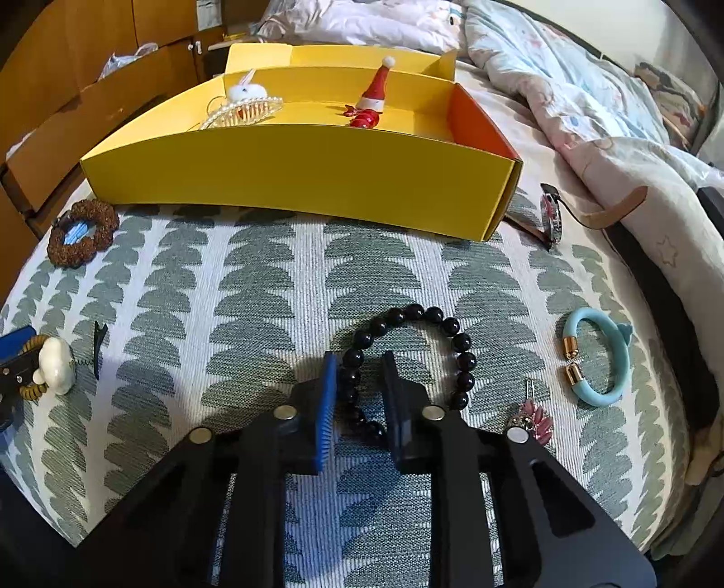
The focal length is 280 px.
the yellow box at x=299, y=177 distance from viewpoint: 13.6 centimetres
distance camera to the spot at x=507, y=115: 34.0 centimetres
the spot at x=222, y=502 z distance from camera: 5.1 centimetres
